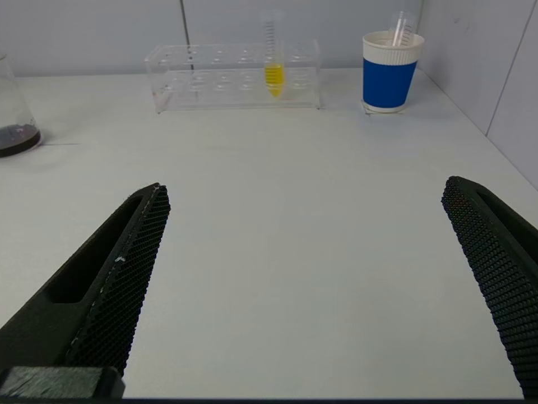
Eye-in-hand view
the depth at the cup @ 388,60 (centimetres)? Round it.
45cm
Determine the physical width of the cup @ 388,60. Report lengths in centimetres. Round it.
6cm
